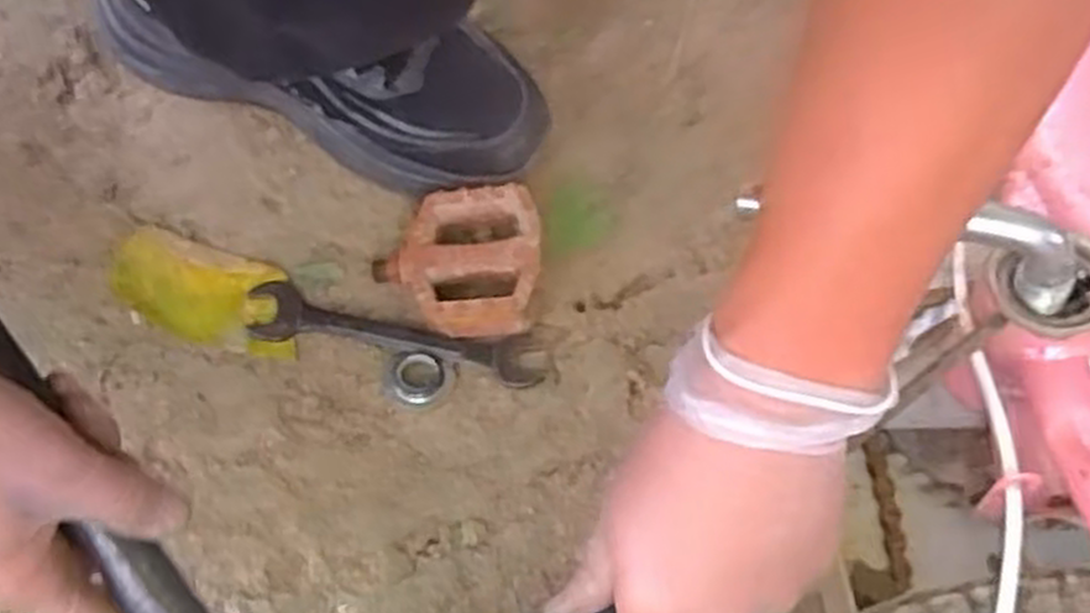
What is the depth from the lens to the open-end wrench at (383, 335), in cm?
51.3
